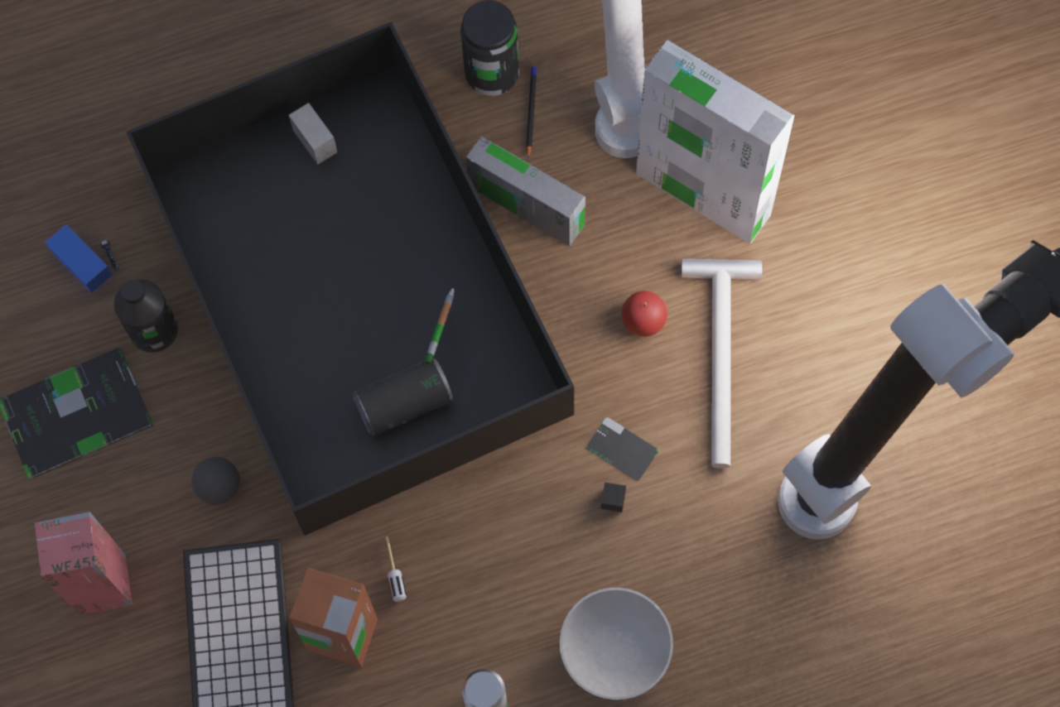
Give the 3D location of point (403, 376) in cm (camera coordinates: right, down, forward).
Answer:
(-17.0, 3.1, 270.9)

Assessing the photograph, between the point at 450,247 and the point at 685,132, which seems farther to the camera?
the point at 450,247

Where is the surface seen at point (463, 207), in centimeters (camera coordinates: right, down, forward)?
(-9.5, -20.7, 286.0)

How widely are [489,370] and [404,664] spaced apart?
16.59 inches

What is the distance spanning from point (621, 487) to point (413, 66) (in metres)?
0.655

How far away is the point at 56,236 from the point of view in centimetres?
282.2

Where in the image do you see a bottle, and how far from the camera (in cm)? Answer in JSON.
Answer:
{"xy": [146, 315], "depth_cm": 269.3}

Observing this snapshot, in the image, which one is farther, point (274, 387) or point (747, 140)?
point (274, 387)

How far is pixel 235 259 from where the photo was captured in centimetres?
283.8

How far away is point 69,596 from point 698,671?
0.817m

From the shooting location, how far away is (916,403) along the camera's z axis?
7.785 ft

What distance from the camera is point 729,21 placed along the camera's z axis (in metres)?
2.958

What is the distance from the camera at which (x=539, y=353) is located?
2.782 metres

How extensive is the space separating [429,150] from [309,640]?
2.445 feet

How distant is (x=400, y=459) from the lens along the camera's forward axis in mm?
2734

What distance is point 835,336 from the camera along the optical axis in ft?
9.144

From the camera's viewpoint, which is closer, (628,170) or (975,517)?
(975,517)

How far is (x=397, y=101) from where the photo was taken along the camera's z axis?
2.919 metres
